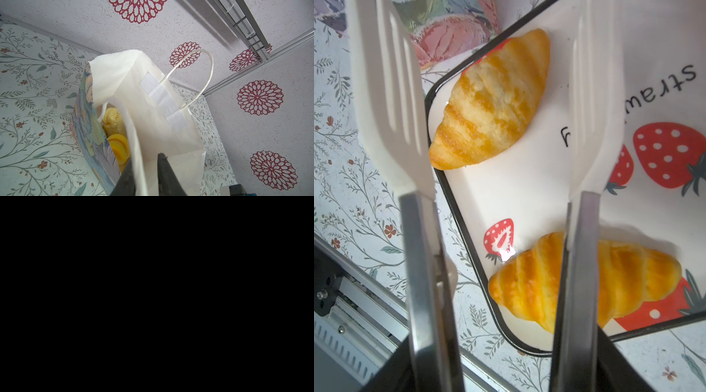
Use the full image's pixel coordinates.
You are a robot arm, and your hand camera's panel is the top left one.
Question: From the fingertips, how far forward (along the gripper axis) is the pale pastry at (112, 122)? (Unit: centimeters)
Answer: approximately 17.5 centimeters

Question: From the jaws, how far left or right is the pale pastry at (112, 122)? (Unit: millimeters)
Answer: left by 93 millimeters

